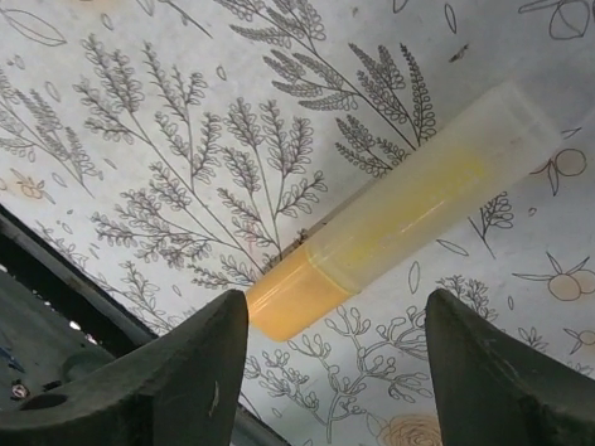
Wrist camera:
The distance separating the yellow highlighter at (404,228) and the surface at (550,394) is roughly 3.3 inches.
Relative to the camera, the surface at (550,394) sits at a depth of 2.8 inches.
Seen from the camera, the yellow highlighter at (404,228) lies at a depth of 6.0 inches.
